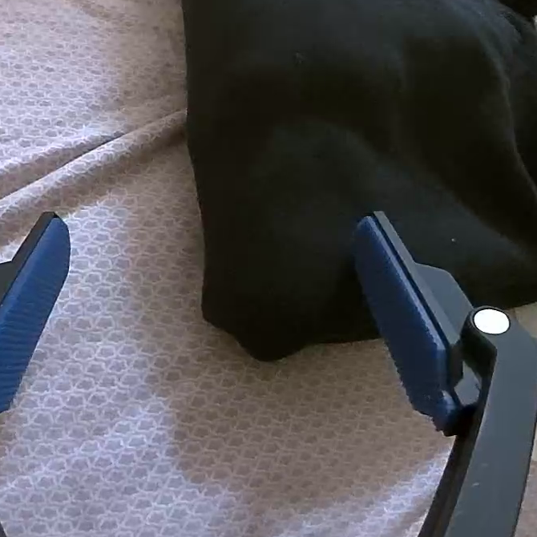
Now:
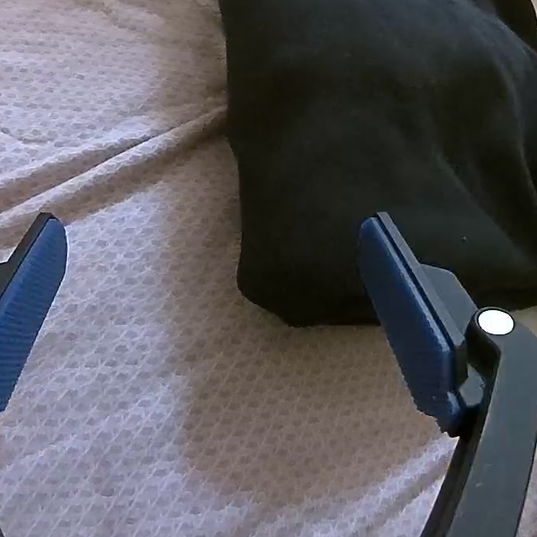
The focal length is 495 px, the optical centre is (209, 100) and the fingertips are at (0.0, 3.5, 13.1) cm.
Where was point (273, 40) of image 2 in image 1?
[246, 31]
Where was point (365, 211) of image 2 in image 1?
[362, 210]
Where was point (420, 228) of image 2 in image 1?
[410, 227]
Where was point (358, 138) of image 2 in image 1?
[336, 133]
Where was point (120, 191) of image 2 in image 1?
[92, 194]
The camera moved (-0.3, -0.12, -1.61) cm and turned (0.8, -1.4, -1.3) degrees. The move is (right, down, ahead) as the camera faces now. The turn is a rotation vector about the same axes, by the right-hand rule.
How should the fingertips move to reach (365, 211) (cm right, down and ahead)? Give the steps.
Same point in image 1: (362, 210)
Lens distortion: too large to triangulate
Estimated depth ≈ 13.8 cm
Right of the camera ≈ 4.6 cm
Down from the camera ≈ 3.3 cm
From the fingertips = (right, down, depth) - fingertips = (4.6, 3.3, 13.8) - (0.0, 3.5, 13.1) = (4.6, -0.2, 0.7) cm
Between the fingers? maybe
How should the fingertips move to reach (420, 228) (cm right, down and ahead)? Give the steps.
Same point in image 1: (410, 227)
Lens distortion: large, but it has little effect on this depth
Without the rotation = (410, 227) rotated by (-0.8, 1.4, 1.3) degrees = (422, 240)
Parallax in y = 240 - 228 = 12 px
Pixels from centre = 240 - 100 = 140 px
Depth = (focal length × move down - pixels from centre × move ahead) / parallax = (495 × (-0.12) - 140 × (-1.61)) / 12 = (-59.4 - (-225.4)) / 12 = 166 / 12 = 13.8 cm
Right of the camera ≈ 6.5 cm
Down from the camera ≈ 3.9 cm
From the fingertips = (right, down, depth) - fingertips = (6.5, 3.9, 13.8) - (0.0, 3.5, 13.1) = (6.5, 0.4, 0.7) cm
Between the fingers? no
